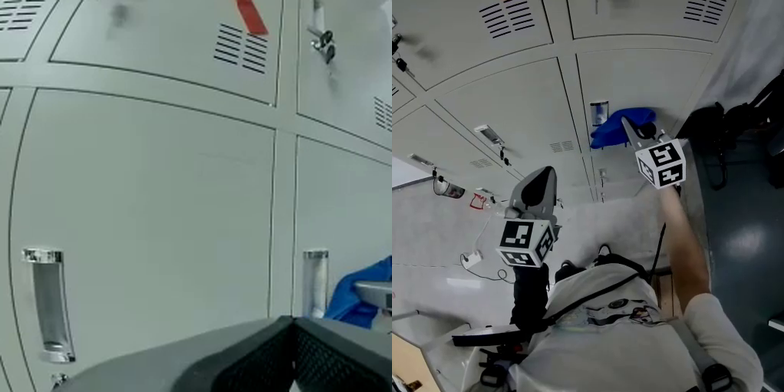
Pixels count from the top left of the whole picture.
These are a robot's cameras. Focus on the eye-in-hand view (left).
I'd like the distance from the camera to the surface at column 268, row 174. Around 23.5 centimeters.
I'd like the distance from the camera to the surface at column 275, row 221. Around 23.0 centimeters.
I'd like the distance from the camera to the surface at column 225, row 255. Around 21.8 centimeters.
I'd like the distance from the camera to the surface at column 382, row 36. Around 32.1 centimeters.
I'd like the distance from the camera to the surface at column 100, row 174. Around 21.0 centimeters.
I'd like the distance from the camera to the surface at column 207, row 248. Around 21.6 centimeters.
